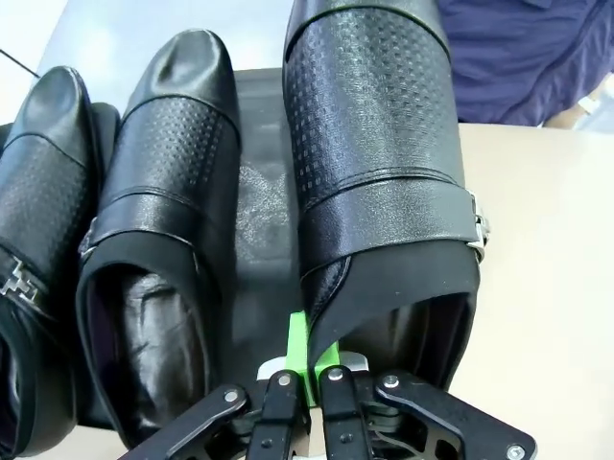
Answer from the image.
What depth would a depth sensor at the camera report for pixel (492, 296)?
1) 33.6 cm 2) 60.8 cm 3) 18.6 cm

1

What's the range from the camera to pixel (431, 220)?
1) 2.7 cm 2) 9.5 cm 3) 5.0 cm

2

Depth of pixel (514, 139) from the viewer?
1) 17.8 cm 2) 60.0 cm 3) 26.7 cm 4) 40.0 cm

4

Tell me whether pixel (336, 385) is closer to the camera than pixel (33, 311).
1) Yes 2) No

1

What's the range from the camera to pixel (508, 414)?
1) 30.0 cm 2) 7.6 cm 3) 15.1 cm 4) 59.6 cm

1

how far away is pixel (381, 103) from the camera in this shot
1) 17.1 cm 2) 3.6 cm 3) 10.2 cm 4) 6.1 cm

3

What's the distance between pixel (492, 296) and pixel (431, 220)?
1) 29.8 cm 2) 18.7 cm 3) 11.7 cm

1

